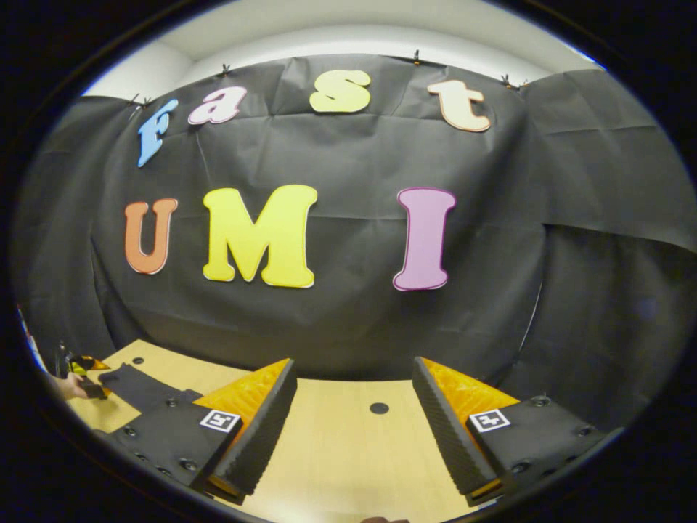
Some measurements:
Question: Less than 120 cm between the lens and point x=281, y=327? Reply YES or NO.
Answer: YES

Question: What depth would a depth sensor at the camera report for point x=198, y=308?
Answer: Approximately 72.9 cm

Question: Find the depth of point x=318, y=321.
Answer: Approximately 74.0 cm

